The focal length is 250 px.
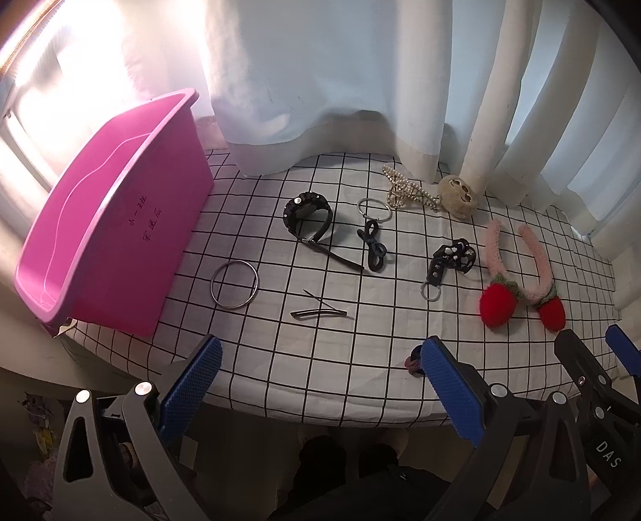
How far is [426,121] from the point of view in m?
0.29

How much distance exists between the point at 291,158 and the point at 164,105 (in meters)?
0.25

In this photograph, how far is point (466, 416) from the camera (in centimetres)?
6.2

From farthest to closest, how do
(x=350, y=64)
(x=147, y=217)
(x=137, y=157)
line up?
(x=350, y=64) > (x=147, y=217) > (x=137, y=157)

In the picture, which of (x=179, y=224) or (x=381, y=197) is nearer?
(x=179, y=224)

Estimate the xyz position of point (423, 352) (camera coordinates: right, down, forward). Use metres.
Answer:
(0.050, 0.044, 0.107)

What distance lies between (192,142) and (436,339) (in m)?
0.38

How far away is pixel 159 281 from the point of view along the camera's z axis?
30.0 cm

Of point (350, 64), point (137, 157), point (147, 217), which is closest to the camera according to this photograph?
point (137, 157)

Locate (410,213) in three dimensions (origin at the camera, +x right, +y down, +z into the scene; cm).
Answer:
(14.3, -7.6, 37.5)

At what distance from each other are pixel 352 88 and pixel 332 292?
1.075ft

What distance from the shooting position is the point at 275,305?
0.32 metres

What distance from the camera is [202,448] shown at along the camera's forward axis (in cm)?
77.4

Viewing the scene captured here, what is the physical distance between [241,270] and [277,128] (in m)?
0.22

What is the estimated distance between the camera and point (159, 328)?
0.994 ft

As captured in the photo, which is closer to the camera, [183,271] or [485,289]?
[485,289]

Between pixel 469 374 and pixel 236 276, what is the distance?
1.036ft

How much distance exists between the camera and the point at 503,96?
19.5 cm

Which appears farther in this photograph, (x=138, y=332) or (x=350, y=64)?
(x=350, y=64)

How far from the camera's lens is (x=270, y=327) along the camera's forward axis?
304mm

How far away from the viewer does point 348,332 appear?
0.30m

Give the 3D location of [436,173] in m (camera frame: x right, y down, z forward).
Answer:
(0.220, -0.167, 0.418)

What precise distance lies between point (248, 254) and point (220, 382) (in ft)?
0.60
